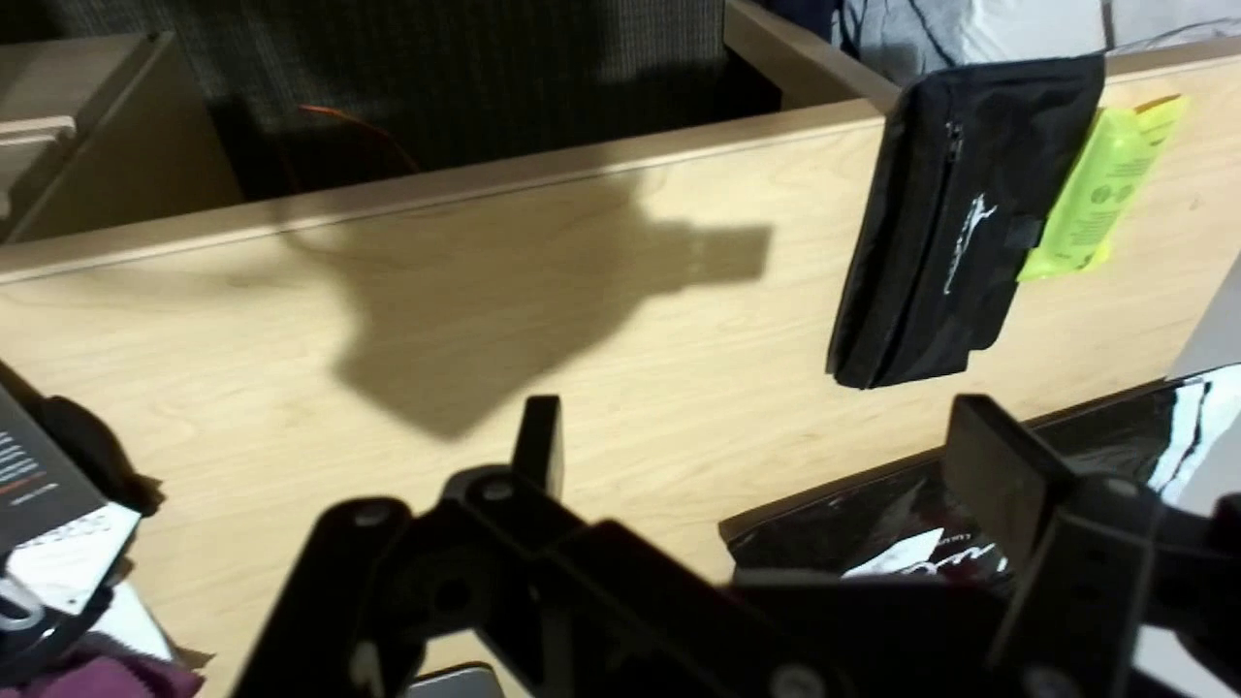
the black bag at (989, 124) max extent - 6.5 in
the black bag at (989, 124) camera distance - 12.3 in
